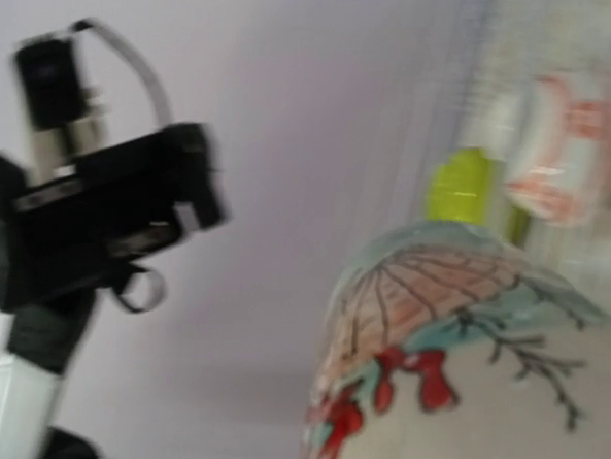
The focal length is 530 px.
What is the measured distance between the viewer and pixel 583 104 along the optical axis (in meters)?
0.295

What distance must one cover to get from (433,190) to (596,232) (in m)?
0.169

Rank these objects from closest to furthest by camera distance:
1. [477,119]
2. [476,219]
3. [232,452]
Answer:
1. [476,219]
2. [477,119]
3. [232,452]

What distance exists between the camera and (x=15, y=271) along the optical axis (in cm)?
22.9

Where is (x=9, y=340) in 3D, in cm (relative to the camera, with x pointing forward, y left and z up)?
(38.0, 23.6, -8.9)

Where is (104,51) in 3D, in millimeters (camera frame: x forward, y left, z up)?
(630, 258, 229)

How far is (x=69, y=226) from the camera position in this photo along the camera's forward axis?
0.290 metres

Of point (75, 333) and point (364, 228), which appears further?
point (364, 228)

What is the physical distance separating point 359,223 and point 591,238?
375 mm

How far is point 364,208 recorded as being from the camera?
0.695 metres

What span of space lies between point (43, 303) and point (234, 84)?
396mm

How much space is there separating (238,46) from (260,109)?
0.282 feet

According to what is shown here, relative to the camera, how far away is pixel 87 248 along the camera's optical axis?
29.0cm

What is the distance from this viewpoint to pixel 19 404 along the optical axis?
0.420m

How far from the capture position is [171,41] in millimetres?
639

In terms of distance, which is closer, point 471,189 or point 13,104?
point 471,189

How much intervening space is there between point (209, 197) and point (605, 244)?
0.262 meters

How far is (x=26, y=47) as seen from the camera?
0.266 m

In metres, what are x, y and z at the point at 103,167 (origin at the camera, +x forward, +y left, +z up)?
(0.295, 0.118, 0.036)

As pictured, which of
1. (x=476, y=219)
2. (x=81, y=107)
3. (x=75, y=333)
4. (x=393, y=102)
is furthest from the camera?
(x=393, y=102)

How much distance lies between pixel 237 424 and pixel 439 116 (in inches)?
20.25

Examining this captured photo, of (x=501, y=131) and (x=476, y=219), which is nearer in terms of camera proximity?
(x=501, y=131)

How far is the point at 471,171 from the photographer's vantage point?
423mm
